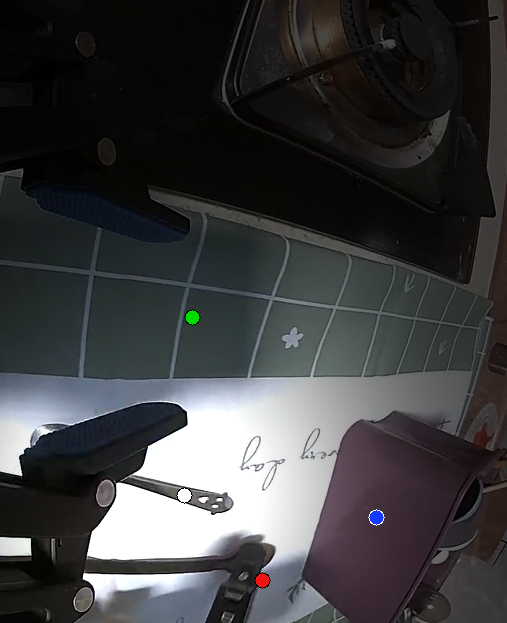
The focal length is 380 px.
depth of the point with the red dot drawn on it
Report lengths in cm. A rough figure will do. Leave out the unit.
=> 27
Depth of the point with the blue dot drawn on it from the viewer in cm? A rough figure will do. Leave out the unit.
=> 24
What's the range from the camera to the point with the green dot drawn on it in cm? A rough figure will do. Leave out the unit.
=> 19
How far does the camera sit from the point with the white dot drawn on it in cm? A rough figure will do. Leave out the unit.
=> 21
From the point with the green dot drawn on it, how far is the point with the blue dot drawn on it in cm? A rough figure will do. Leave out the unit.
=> 19
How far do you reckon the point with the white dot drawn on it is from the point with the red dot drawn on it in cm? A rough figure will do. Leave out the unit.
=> 14
